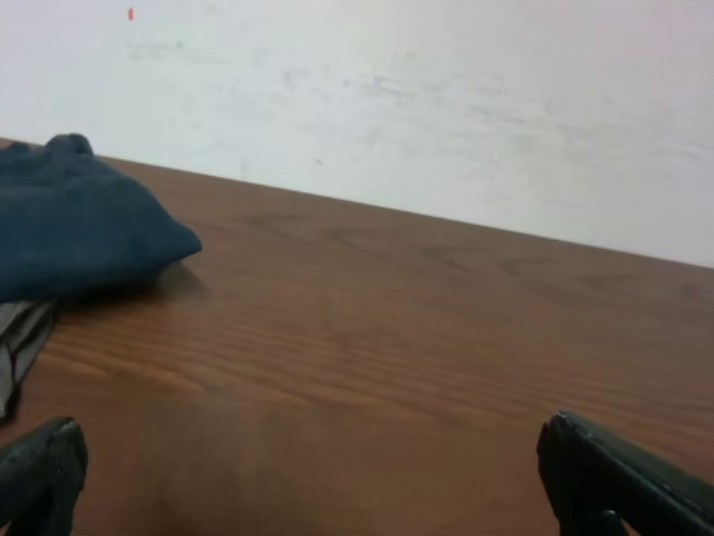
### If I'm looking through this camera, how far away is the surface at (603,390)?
Approximately 414 mm

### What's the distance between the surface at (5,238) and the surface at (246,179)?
Approximately 352 mm

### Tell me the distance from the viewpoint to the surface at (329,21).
Approximately 509 mm

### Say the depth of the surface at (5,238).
Approximately 257 mm

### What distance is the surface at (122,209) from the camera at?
Approximately 303 mm

